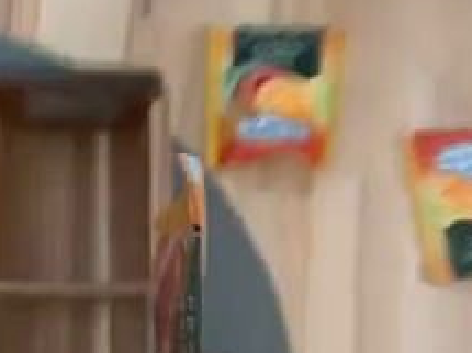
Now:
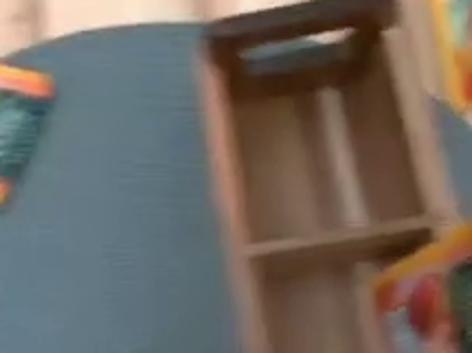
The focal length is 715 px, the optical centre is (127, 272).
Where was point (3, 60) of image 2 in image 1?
out of view
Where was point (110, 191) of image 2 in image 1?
out of view
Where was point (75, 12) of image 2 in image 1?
out of view
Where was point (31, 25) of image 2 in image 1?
out of view
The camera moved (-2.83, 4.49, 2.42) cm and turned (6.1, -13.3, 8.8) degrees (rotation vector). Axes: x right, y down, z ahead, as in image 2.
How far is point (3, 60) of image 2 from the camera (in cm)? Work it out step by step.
Match in image 1: out of view, so can't triangulate
Depth ≈ 34.1 cm
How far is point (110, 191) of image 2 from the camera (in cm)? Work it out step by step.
Match in image 1: out of view, so can't triangulate
Depth ≈ 31.5 cm
